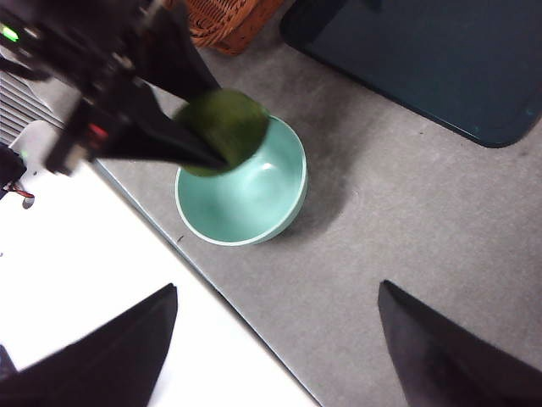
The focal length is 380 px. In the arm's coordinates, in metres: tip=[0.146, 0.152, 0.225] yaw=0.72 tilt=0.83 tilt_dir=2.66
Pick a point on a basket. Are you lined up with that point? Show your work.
Basket: pixel (224, 25)
Spot straight below the gripper: (370, 332)
Offset right in the picture ≈ -0.104 m
Offset up in the picture ≈ 0.274 m
Picture right, in the arm's axes = (cos(yaw), sin(yaw)) = (cos(0.72), sin(0.72)) = (0.752, 0.659)
Picture up, in the arm's axes = (-sin(yaw), cos(yaw)) = (-0.659, 0.752)
Move = offset right · picture right + offset up · picture up = -0.104 · (0.752, 0.659) + 0.274 · (-0.659, 0.752) = (-0.259, 0.138) m
Target = tip + move = (0.146, 0.152) + (-0.259, 0.138) = (-0.113, 0.290) m
Length of the move = √((-0.259)² + 0.138²) = 0.293 m
Lined up (within 0.02 m)? 0.293 ≥ 0.02, so no
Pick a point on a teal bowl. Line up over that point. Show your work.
Teal bowl: pixel (241, 207)
Spot straight below the gripper: (370, 332)
Offset right in the picture ≈ -0.112 m
Offset up in the picture ≈ 0.115 m
Picture right, in the arm's axes = (cos(yaw), sin(yaw)) = (cos(0.72), sin(0.72)) = (0.752, 0.659)
Picture up, in the arm's axes = (-sin(yaw), cos(yaw)) = (-0.659, 0.752)
Move = offset right · picture right + offset up · picture up = -0.112 · (0.752, 0.659) + 0.115 · (-0.659, 0.752) = (-0.160, 0.013) m
Target = tip + move = (0.146, 0.152) + (-0.160, 0.013) = (-0.014, 0.165) m
Length of the move = √((-0.160)² + 0.013²) = 0.161 m
Lined up before moving (within 0.02 m)? 0.161 ≥ 0.02, so no
